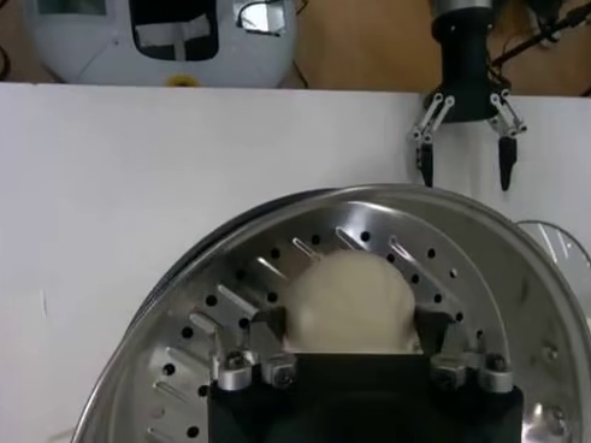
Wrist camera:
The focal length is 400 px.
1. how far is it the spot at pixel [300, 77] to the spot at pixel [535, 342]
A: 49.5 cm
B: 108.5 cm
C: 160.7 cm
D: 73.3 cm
B: 108.5 cm
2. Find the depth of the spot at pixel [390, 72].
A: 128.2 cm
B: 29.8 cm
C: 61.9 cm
A: 128.2 cm
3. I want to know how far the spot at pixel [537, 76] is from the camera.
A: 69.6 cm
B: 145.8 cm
B: 145.8 cm
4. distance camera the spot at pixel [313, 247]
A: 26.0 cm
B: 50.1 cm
A: 26.0 cm
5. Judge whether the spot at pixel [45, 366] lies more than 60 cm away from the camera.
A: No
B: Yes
A: No
